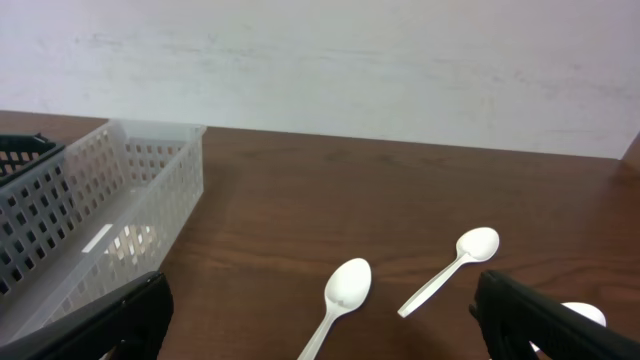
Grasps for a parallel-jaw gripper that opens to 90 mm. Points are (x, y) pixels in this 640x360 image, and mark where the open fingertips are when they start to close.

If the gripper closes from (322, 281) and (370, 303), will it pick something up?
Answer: Yes

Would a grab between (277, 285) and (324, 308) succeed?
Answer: No

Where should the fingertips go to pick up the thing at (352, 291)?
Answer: [[325, 273], [376, 306]]

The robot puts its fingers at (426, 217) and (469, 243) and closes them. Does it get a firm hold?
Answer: No

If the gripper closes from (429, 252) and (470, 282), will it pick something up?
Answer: No

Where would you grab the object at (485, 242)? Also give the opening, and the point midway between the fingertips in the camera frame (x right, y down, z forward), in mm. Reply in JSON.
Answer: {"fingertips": [[452, 234], [501, 263]], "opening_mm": 56, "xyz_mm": [176, 77, 358]}

